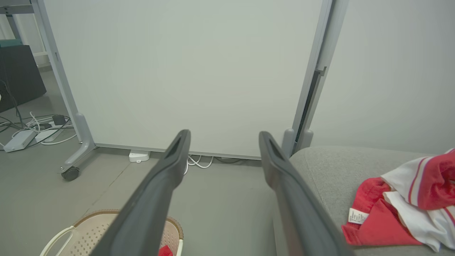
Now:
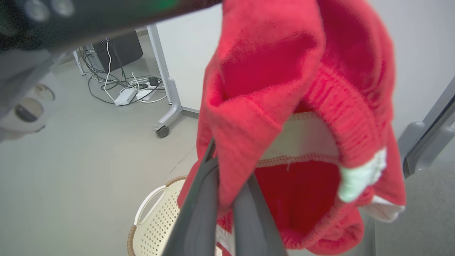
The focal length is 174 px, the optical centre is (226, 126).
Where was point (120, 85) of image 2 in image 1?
[13, 128]
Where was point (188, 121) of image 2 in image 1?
[104, 158]
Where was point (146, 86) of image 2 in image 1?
[49, 126]
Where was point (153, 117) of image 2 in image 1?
[58, 159]
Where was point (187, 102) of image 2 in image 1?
[102, 138]
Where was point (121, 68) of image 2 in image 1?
[15, 108]
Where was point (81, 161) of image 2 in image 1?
out of view
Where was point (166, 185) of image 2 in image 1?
[74, 225]
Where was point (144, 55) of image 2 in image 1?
[47, 93]
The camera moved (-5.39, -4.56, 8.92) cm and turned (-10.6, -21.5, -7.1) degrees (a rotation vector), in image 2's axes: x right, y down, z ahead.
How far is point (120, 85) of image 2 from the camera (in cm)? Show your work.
Same point in image 1: (13, 128)
Lens distortion: too large to triangulate
Depth ~ 138.6 cm
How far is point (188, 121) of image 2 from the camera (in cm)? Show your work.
Same point in image 1: (104, 158)
Lens distortion: small
With the camera's turn undone = (104, 158) rotated by (10.6, 21.5, 7.1) degrees = (184, 114)
Shift in y = 114 - 121 = -7 px, too small to triangulate
Depth ~ 95.8 cm
